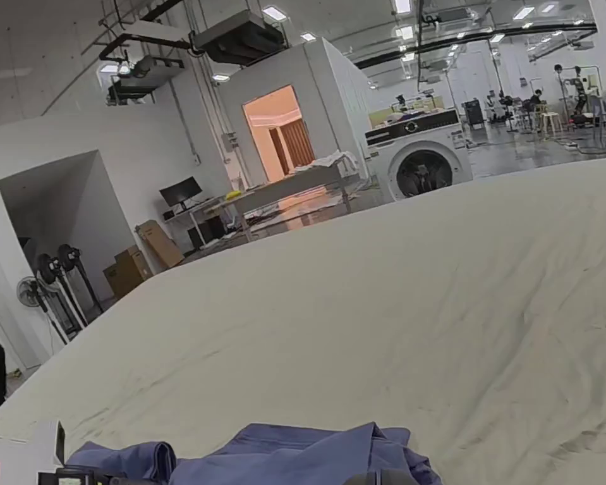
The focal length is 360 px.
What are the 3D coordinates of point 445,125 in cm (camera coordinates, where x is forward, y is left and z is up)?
(200.0, -81.5, 73.5)

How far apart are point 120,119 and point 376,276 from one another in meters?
6.746

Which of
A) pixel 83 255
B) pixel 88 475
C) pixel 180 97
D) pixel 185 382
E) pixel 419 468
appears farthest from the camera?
pixel 180 97

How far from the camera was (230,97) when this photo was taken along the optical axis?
7257 millimetres

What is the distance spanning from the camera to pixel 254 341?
534 millimetres

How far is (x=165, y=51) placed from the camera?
243.70 inches

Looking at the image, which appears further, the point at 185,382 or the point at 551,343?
the point at 185,382

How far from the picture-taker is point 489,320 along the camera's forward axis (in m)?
0.348

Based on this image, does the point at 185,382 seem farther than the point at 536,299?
Yes

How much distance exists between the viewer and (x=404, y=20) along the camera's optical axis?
7.706 meters

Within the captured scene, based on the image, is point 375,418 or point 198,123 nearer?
point 375,418

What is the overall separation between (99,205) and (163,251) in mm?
1420

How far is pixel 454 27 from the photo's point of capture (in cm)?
727.6

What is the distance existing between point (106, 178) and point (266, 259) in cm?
559.5

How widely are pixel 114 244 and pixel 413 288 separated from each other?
6278 millimetres

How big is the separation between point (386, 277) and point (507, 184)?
0.573 metres

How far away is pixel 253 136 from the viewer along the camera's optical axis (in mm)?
7355

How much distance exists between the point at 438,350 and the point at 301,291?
35.3cm

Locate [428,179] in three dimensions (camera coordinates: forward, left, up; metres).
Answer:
(2.204, -0.779, 0.426)

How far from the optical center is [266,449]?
295 millimetres

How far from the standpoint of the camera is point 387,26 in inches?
313.80

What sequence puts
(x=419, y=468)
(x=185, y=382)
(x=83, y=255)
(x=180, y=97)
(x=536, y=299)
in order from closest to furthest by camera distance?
(x=419, y=468), (x=536, y=299), (x=185, y=382), (x=83, y=255), (x=180, y=97)

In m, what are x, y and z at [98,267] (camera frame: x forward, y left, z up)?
(5.968, 3.726, -0.265)
